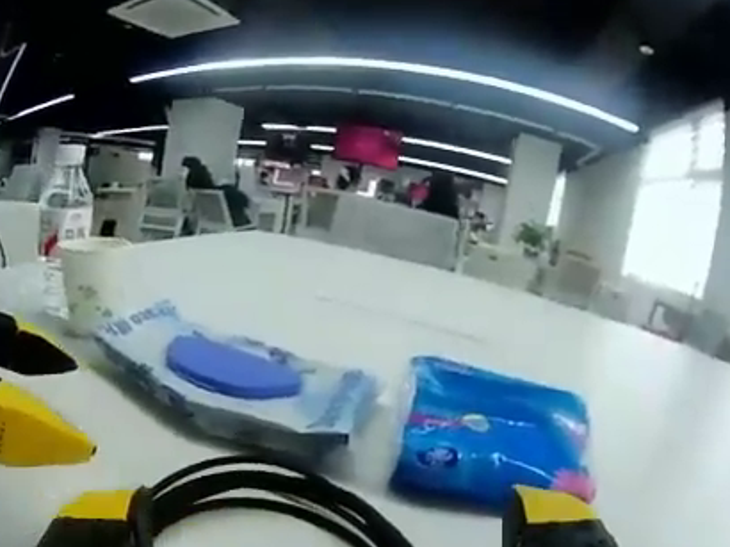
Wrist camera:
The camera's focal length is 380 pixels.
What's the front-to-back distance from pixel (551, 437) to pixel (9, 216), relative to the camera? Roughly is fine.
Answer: Around 1.1 m, I think.
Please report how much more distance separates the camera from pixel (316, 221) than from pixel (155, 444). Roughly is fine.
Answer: Around 2.5 m, I think.
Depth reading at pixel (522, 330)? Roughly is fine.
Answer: About 0.6 m.
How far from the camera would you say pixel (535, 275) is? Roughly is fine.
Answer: Depth: 3.0 m.
